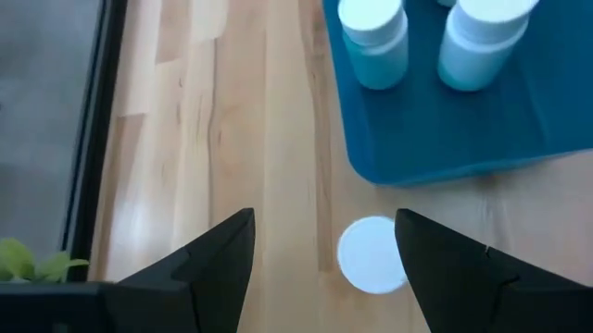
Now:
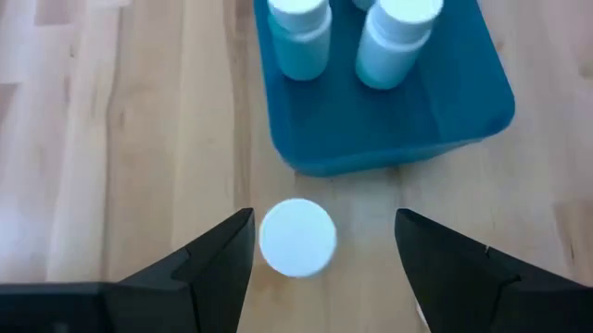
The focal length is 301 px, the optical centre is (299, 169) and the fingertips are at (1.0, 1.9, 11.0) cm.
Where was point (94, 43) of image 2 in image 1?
[196, 72]
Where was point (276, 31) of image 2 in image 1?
[350, 46]
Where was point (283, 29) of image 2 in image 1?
[357, 44]
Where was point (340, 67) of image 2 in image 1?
[422, 69]
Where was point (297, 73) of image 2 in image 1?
[374, 83]
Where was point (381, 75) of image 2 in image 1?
[466, 77]
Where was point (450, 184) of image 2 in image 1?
[559, 194]
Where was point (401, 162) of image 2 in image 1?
[495, 170]
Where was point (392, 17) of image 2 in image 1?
[475, 19]
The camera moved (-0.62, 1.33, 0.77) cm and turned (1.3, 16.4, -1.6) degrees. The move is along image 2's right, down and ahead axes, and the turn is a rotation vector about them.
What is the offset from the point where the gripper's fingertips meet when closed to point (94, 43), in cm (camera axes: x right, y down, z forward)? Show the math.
In image 1: (196, 72)
Lens distortion: small, but the parallax is too slight for a reliable depth
Depth: about 24.9 cm
Right of the camera: about -17.2 cm
Down from the camera: about -10.6 cm
Offset = (right, down, depth) - fingertips = (-17.2, -10.6, 24.9) - (1.0, 1.9, 11.0) = (-18.2, -12.5, 13.9) cm
Between the fingers? no
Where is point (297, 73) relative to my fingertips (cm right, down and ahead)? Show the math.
In image 1: (374, 83)
Lens distortion: small
Corrected for the turn = (374, 83) rotated by (-1.3, -16.4, 1.6) degrees = (288, 94)
Shift in y = 94 - 73 = 21 px
Pixels from centre = 94 - 169 = -75 px
Depth = (focal length * move down - pixels from centre * move ahead) / shift = (301 * 1.33 - (-75) * 0.77) / 21 = (400.33 - (-57.75)) / 21 = 458.08 / 21 = 21.8 cm
Right of the camera = (x - centre x) * depth / focal length = (297 - 299) * 21.8 / 301 = -0.1 cm
Down from the camera = (y - centre y) * depth / focal length = (73 - 169) * 21.8 / 301 = -7.0 cm
Offset = (right, down, depth) - fingertips = (-0.1, -7.0, 21.8) - (1.0, 1.9, 11.0) = (-1.1, -8.9, 10.8) cm
Between the fingers? no
